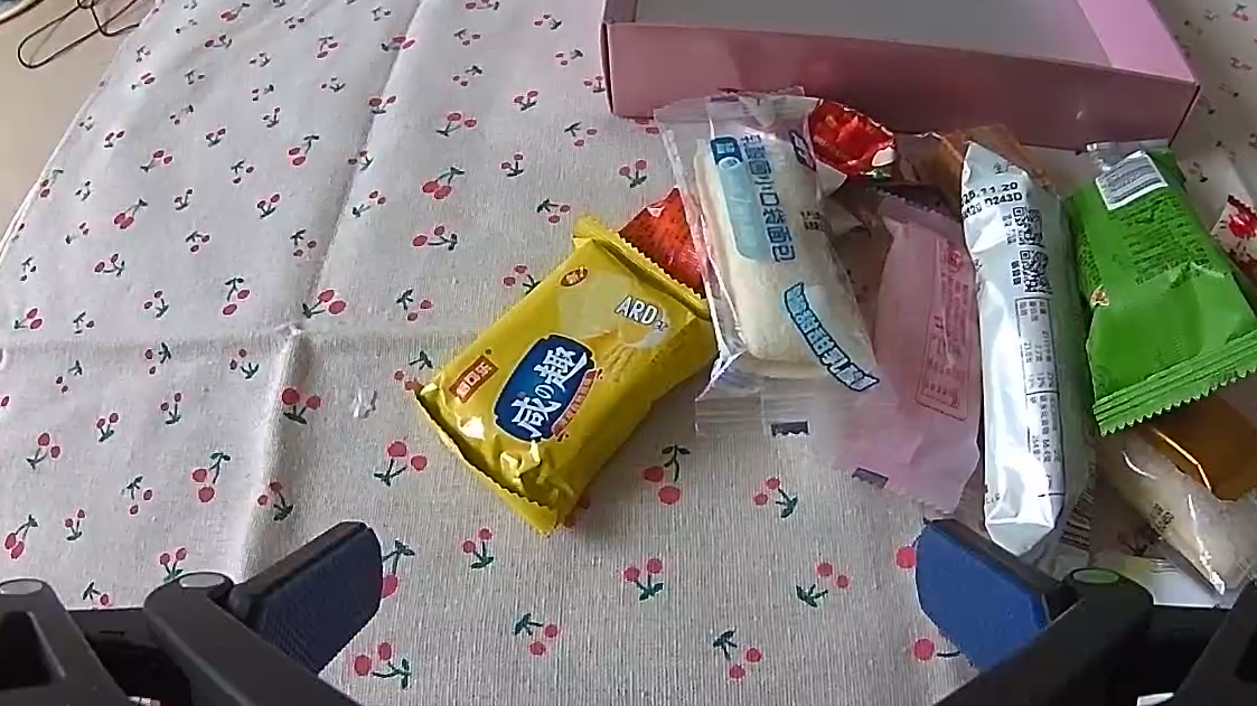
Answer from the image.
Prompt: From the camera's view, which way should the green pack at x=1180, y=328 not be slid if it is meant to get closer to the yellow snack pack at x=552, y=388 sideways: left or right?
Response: Right.

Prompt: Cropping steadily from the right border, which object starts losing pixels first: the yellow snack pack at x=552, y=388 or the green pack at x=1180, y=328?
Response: The green pack.

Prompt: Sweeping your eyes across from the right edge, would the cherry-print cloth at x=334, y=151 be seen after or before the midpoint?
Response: After.

